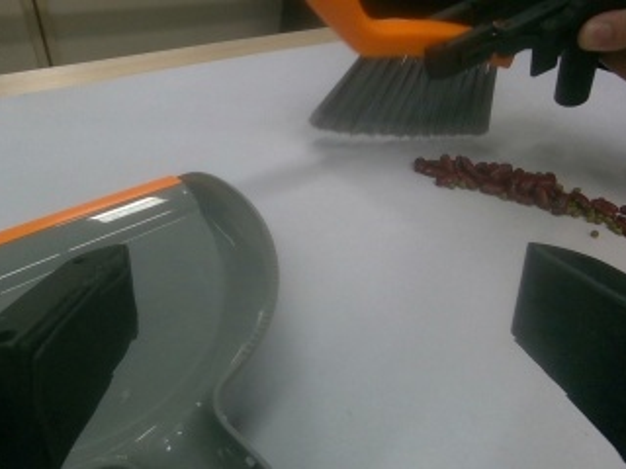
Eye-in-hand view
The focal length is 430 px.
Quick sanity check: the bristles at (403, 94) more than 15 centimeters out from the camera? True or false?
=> True.
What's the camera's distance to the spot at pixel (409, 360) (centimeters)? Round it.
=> 18 centimeters.
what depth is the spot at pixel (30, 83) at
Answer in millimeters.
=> 362 millimeters.
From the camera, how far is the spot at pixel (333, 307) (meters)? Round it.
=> 0.20 meters.
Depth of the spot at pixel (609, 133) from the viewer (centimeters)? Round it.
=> 40 centimeters.
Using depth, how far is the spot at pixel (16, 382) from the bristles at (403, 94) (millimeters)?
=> 290 millimeters.
